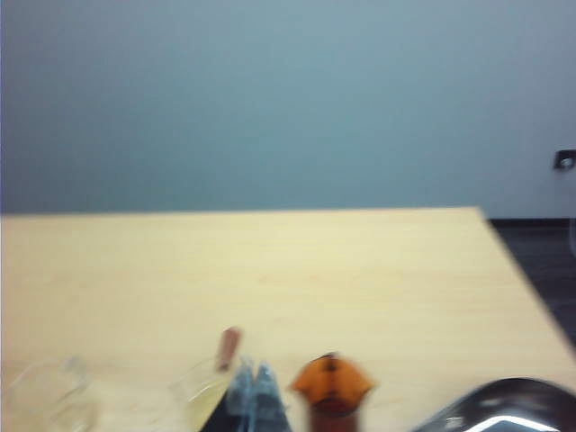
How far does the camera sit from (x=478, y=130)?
170.8 centimetres

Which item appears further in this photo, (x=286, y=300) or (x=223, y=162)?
(x=223, y=162)

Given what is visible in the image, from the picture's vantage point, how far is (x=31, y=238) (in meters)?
0.710

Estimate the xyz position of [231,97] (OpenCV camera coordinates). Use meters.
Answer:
(-0.257, -0.489, 1.713)

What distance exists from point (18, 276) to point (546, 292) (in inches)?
68.19

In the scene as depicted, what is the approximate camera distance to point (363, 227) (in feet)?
2.207

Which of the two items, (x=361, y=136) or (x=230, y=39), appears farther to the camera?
(x=361, y=136)

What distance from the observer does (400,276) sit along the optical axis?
0.558 metres

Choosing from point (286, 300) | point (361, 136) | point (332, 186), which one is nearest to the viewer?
point (286, 300)

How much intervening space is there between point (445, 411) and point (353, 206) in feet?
5.240

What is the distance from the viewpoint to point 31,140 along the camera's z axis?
192.7 cm

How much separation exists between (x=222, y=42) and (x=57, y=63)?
0.729 m

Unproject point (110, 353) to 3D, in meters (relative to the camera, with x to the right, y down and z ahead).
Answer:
(-0.210, 0.159, 0.472)

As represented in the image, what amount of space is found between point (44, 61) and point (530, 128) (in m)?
2.042

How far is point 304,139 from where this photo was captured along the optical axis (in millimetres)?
1773

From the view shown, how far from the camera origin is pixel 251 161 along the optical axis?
185.2 centimetres

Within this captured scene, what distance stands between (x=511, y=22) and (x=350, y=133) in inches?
27.45

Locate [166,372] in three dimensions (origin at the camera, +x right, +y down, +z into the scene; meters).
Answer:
(-0.137, 0.170, 0.444)

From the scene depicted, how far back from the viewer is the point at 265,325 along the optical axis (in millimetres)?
494

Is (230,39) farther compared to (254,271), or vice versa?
(230,39)

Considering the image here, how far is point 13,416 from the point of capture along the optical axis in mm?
407

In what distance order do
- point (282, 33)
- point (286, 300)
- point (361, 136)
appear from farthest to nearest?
point (361, 136) → point (282, 33) → point (286, 300)

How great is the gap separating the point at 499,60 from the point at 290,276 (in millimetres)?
1421
